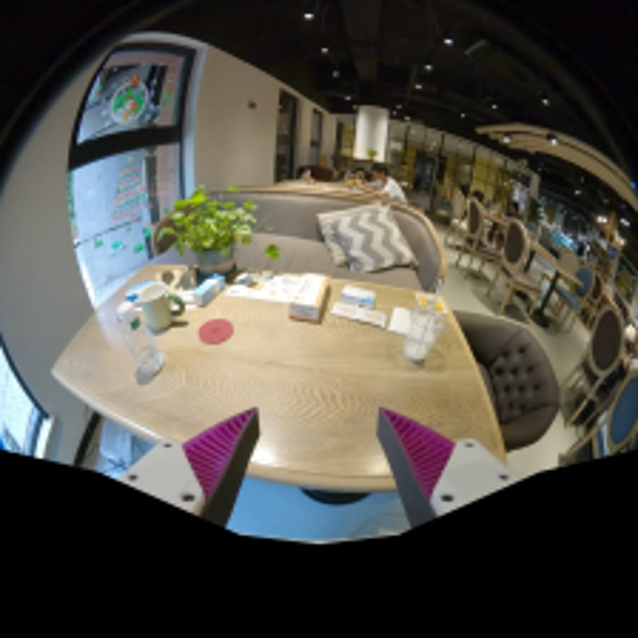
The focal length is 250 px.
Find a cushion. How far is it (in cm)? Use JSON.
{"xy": [365, 237], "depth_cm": 134.2}
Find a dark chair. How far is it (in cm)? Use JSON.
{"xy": [514, 365], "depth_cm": 73.7}
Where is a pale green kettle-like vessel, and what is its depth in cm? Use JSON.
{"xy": [163, 306], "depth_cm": 52.3}
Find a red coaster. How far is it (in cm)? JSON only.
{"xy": [215, 331], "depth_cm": 56.5}
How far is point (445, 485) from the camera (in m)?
0.068
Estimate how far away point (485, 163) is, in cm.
421.2
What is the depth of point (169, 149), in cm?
132.2
